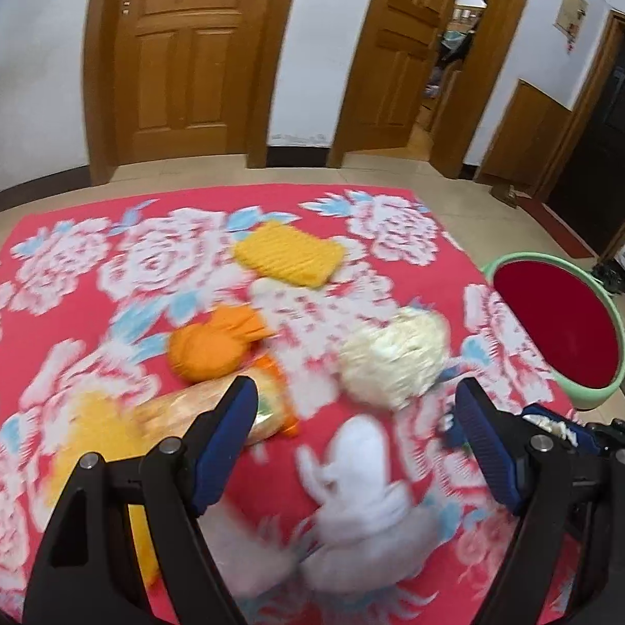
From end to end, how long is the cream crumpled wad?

The real-world length of the cream crumpled wad comes to approximately 69mm.

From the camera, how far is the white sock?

By my estimate, the white sock is 119mm from the camera.

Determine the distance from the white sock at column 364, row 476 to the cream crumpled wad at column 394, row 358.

From the white sock to the cream crumpled wad it is 62mm.

